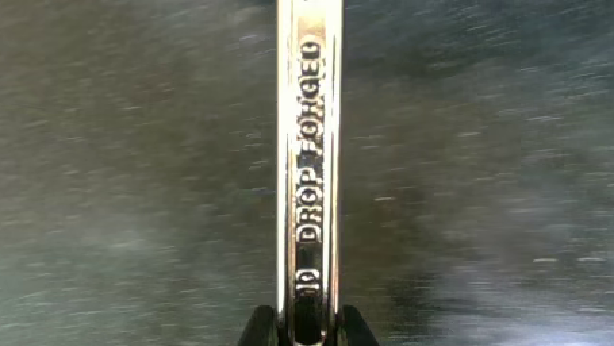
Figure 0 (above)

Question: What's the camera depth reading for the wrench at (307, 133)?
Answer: 8.7 cm.

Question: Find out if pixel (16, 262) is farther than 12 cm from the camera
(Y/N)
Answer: Y.

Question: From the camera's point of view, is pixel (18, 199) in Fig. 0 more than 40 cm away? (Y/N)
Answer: N.

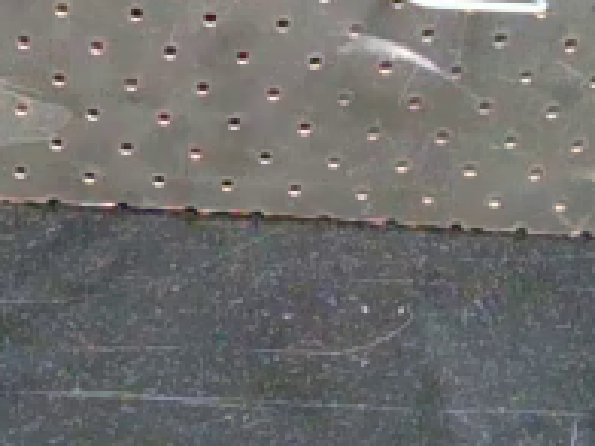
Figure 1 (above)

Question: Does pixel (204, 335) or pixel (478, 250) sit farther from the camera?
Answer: Pixel (478, 250).

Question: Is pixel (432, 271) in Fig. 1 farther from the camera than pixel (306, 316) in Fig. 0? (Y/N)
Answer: Y.

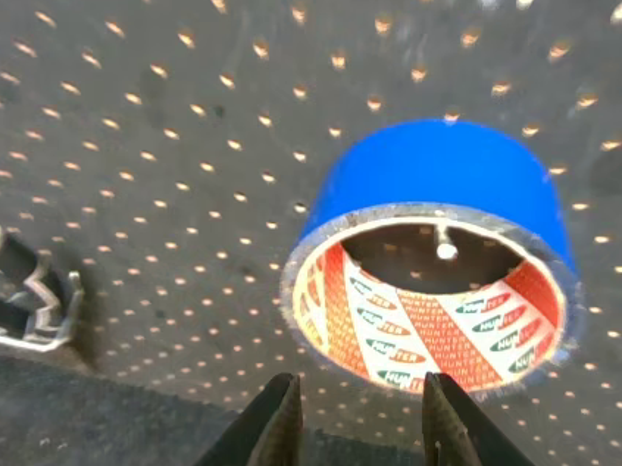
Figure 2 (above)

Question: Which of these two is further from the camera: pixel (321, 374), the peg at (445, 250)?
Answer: Pixel (321, 374).

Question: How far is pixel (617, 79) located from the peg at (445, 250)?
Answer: 8.1 cm.

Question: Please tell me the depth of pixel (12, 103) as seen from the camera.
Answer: 20.1 cm.

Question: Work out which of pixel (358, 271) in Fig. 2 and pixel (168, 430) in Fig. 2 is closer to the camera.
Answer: Pixel (358, 271) in Fig. 2.

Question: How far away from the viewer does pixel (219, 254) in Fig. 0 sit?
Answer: 23.3 cm.

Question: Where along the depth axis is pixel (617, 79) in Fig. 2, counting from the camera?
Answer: 13.0 cm.

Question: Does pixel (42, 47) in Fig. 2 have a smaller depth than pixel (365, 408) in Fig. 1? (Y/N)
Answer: Y.

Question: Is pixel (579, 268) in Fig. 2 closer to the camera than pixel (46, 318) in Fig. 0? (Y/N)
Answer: Y.

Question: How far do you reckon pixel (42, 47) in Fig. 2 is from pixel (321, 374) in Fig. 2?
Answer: 20.0 cm.

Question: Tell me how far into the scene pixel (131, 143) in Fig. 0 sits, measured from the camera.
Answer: 26.6 cm.

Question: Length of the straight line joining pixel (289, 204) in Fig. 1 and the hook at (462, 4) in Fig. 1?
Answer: 10.0 cm.

